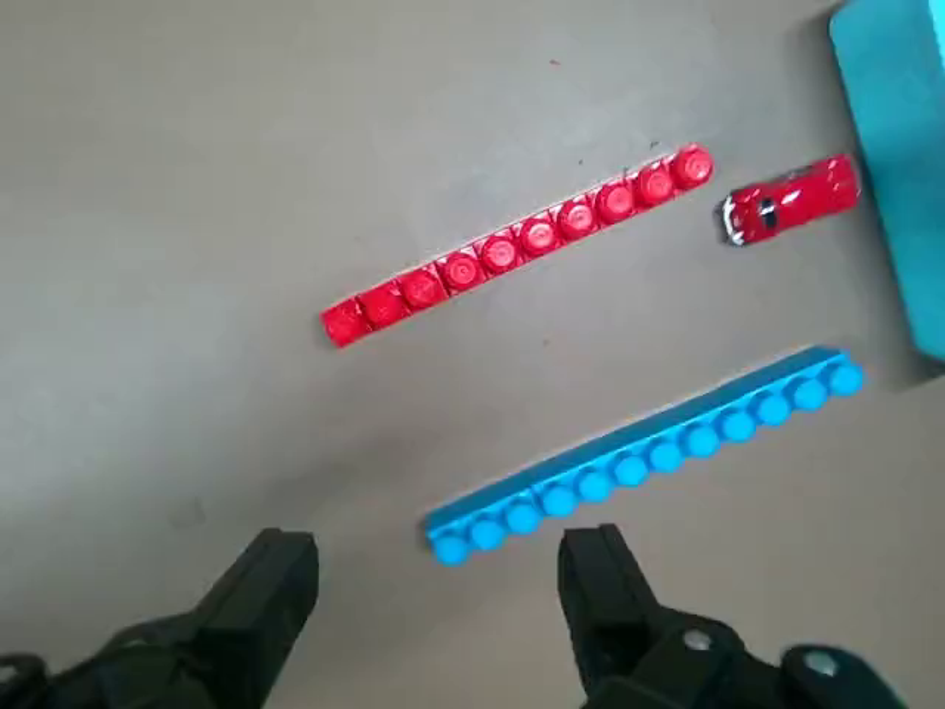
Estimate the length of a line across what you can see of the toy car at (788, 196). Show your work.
Actual span: about 4.0 cm
Opposite edges: (782, 177), (798, 225)
Span in pixels = sqrt((798 - 782)^2 + (225 - 177)^2) = 51 px
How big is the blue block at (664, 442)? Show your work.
Actual span: about 37.2 cm
Opposite edges: (429, 543), (851, 362)
Span in pixels = sqrt((851 - 429)^2 + (543 - 362)^2) = 459 px
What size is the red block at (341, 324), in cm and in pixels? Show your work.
Actual span: about 3.0 cm
Opposite edges: (326, 332), (362, 314)
Span in pixels = sqrt((362 - 326)^2 + (332 - 314)^2) = 40 px
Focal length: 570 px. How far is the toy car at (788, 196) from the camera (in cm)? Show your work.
Distance from the camera = focal length * actual span / span in pixels = 570 * 4.0 / 51 = 44.7 cm
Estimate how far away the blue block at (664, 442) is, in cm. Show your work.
Distance from the camera = focal length * actual span / span in pixels = 570 * 37.2 / 459 = 46.2 cm
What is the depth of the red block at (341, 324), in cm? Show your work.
Distance from the camera = focal length * actual span / span in pixels = 570 * 3.0 / 40 = 42.8 cm
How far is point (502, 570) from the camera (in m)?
0.52
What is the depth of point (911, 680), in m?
0.58
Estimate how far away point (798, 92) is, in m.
0.46
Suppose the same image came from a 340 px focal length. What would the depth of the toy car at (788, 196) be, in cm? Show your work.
Distance from the camera = focal length * actual span / span in pixels = 340 * 4.0 / 51 = 26.7 cm
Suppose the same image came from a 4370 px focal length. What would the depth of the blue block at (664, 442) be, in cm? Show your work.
Distance from the camera = focal length * actual span / span in pixels = 4370 * 37.2 / 459 = 354.2 cm
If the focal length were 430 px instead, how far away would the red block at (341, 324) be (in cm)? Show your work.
Distance from the camera = focal length * actual span / span in pixels = 430 * 3.0 / 40 = 32.2 cm
